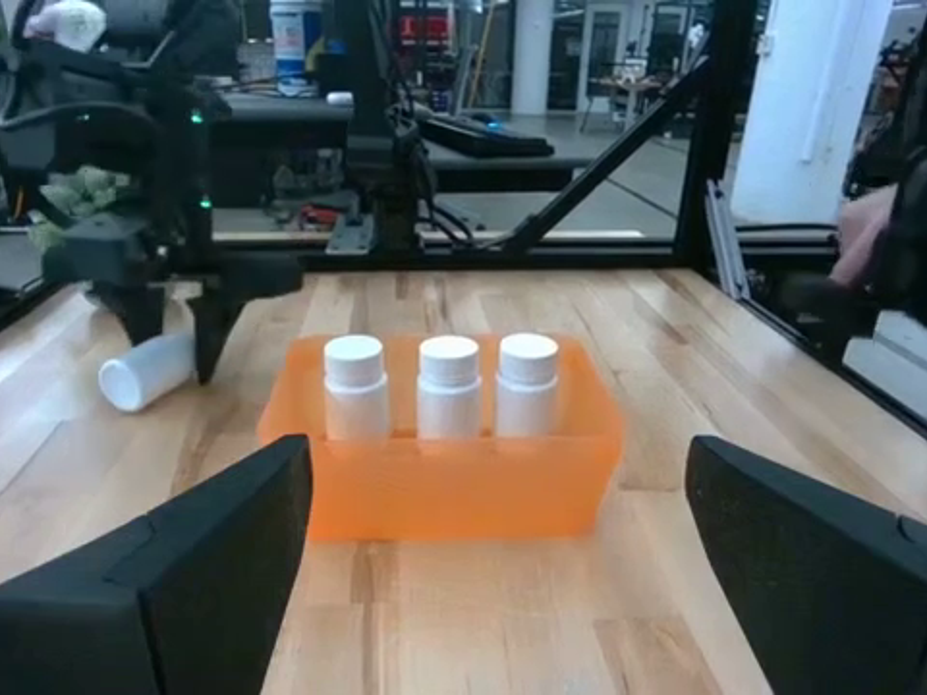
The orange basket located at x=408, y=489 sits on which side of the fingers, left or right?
Left
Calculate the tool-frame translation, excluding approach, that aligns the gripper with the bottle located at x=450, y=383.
Left by 8 mm / down by 86 mm
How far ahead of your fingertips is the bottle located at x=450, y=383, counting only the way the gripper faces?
Approximately 241 mm
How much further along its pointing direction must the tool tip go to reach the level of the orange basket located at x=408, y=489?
Approximately 187 mm
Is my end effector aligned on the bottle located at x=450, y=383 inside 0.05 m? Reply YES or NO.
NO
